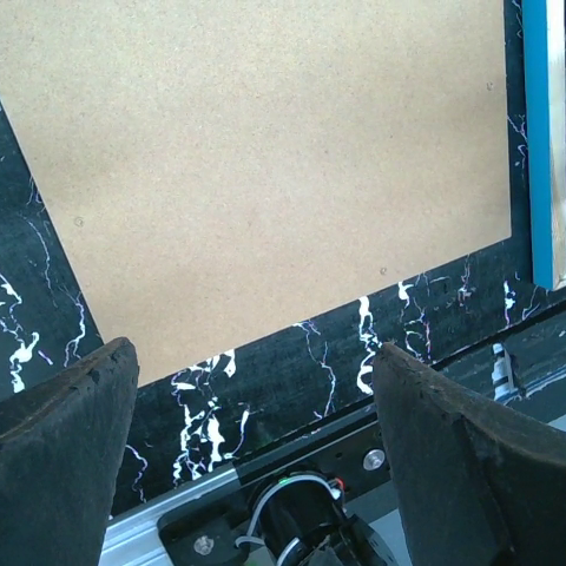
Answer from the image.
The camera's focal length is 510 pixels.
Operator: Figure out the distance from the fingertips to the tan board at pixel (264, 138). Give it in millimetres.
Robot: ~183 mm
